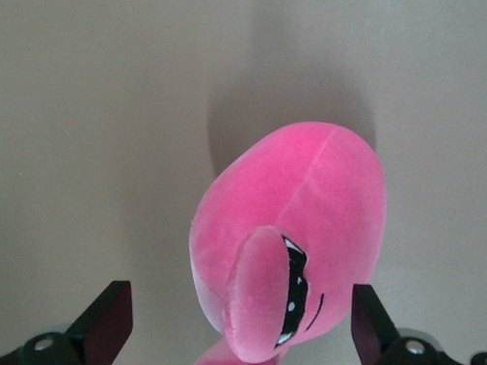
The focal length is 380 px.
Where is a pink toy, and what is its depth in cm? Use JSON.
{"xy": [322, 228], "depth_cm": 22.6}
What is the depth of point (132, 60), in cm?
35.4
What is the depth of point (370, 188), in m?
0.258
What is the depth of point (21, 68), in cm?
38.0
